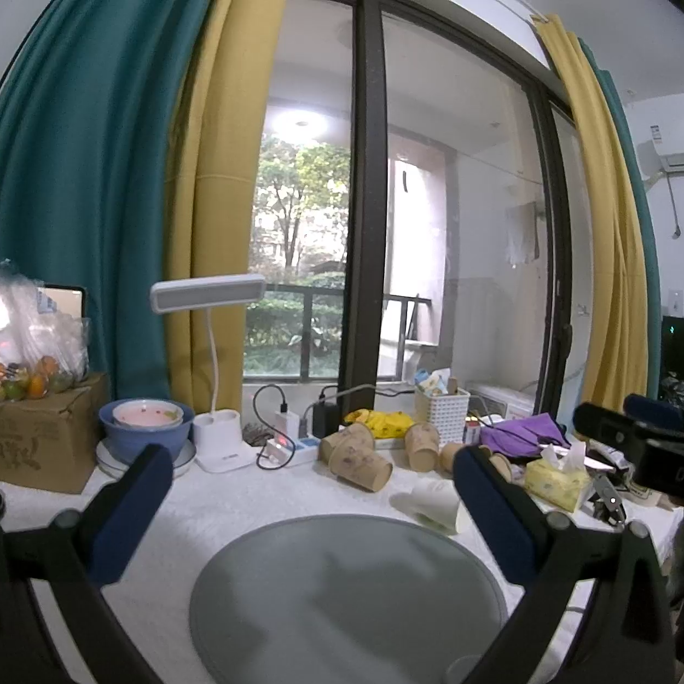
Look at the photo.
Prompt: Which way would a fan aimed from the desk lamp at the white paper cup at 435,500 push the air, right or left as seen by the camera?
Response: right

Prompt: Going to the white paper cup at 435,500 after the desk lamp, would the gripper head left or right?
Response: right

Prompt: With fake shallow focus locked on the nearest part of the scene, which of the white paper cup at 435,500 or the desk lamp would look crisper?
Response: the white paper cup

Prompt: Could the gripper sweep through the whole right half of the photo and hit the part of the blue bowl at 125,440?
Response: no

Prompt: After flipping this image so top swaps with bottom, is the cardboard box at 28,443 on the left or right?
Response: left

